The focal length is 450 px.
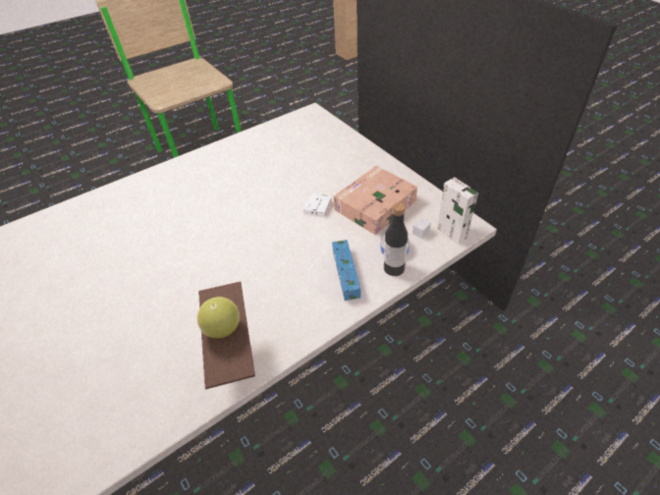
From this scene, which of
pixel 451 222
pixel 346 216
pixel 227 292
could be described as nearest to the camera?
pixel 227 292

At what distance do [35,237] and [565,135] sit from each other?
160.8 cm

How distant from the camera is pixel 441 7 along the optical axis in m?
1.43

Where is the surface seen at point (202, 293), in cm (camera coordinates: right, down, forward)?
(-28.8, 10.4, 104.9)

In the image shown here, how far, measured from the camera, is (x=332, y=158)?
5.357 ft

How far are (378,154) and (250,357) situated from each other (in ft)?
3.17

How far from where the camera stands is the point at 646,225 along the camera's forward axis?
217.6 centimetres

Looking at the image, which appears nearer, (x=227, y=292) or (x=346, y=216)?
(x=227, y=292)

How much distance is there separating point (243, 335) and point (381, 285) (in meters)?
0.42

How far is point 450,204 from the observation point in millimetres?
1253

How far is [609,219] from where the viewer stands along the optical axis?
221.8 centimetres

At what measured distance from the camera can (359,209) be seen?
1.35 metres

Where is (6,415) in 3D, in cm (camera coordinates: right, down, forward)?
(-71.1, 37.1, 104.0)

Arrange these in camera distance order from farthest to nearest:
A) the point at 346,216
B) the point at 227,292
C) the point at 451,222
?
the point at 346,216 > the point at 451,222 > the point at 227,292

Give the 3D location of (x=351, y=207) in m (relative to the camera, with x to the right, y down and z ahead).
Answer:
(0.065, -0.120, 1.365)

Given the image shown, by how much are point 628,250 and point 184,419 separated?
2.06 m

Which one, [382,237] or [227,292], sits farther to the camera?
[382,237]

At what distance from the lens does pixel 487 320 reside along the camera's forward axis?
185.7 centimetres

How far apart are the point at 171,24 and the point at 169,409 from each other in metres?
2.16

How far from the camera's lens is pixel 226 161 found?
5.421 ft

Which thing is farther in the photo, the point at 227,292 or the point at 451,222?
the point at 451,222

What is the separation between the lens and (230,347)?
37.27 inches

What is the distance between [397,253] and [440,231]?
0.802 feet
